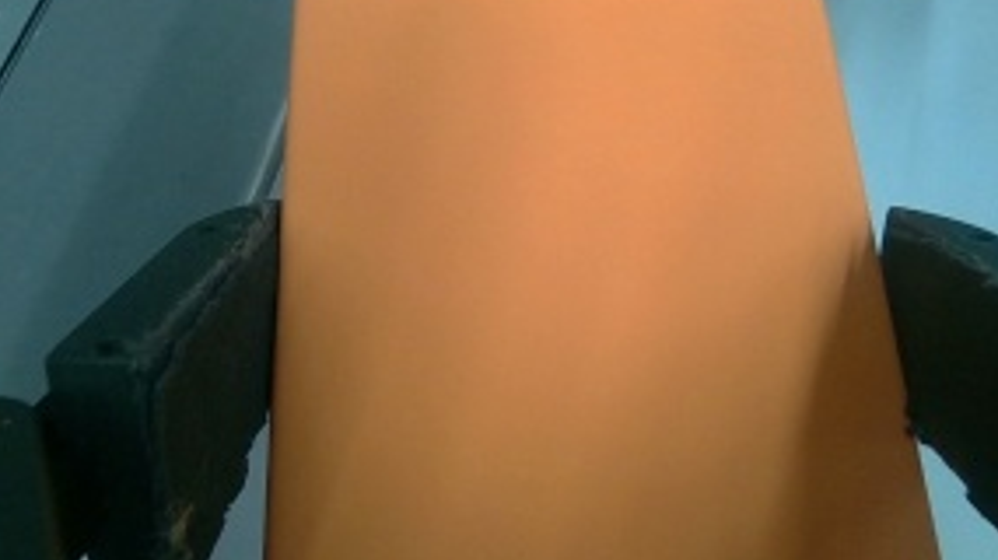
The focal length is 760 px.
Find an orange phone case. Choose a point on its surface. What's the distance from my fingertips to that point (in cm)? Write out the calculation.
Where the fingertips would meet: pixel (580, 250), depth ~ 11.4 cm
Orange phone case: pixel (590, 404), depth ~ 8.0 cm
Forward = object depth - fingertip depth = 8.0 - 11.4 = -3.4 cm
Right of the fingertips ~ -0.2 cm
Down from the fingertips ~ 1.4 cm
Straight-line distance = sqrt(forward**2 + right**2 + down**2) = sqrt((-3.4)**2 + (-0.2)**2 + 1.4**2) = 3.7 cm
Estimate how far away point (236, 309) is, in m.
0.073
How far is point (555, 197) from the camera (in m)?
0.086
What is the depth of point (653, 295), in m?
0.083
